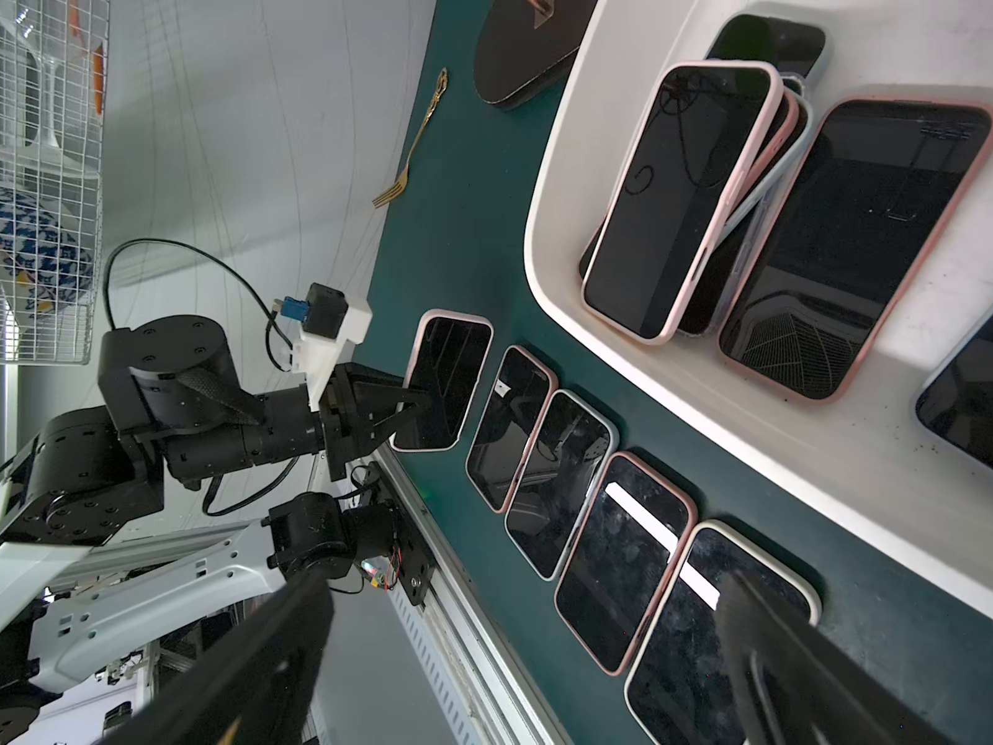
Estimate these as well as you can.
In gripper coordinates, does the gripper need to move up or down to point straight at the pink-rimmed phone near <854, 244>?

up

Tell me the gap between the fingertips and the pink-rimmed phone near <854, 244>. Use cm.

25.4 centimetres

